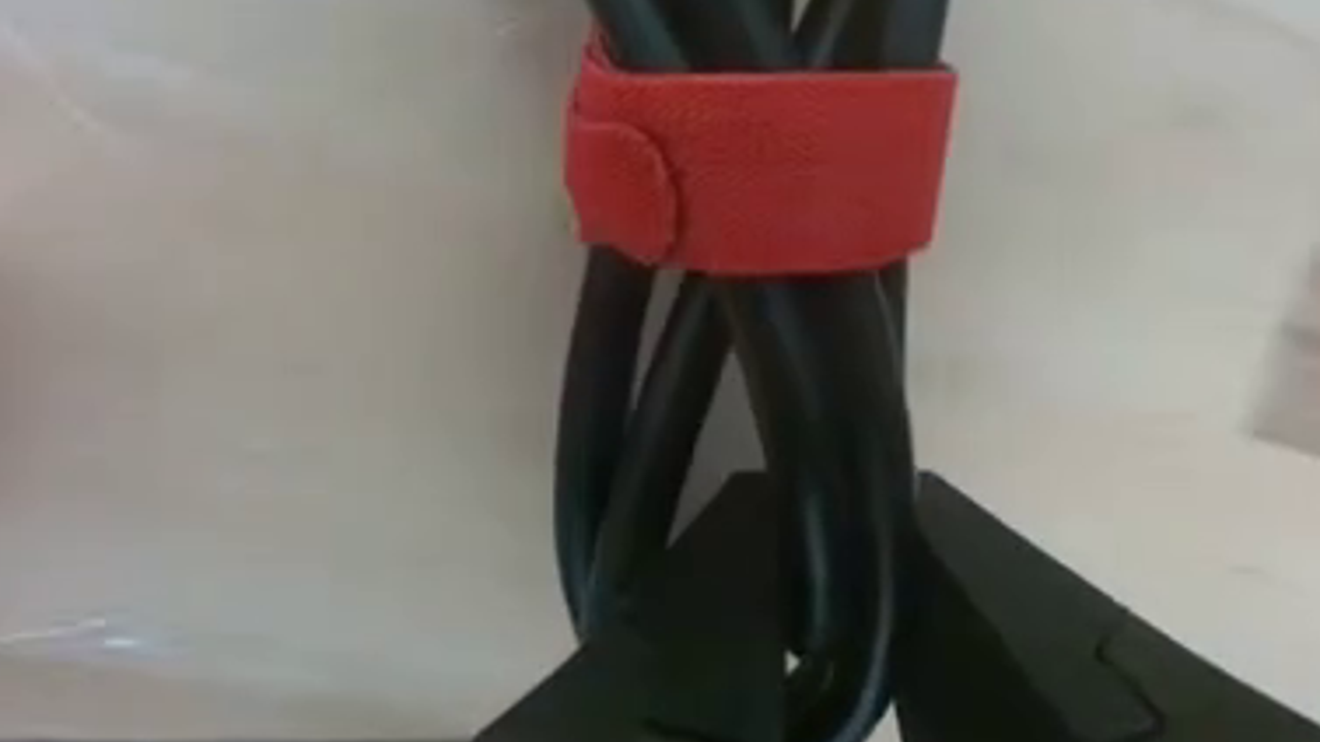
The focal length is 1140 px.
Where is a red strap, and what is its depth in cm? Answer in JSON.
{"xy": [765, 152], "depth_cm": 7.8}
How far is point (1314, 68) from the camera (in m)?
0.131
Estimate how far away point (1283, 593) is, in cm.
14.5
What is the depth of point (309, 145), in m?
0.105
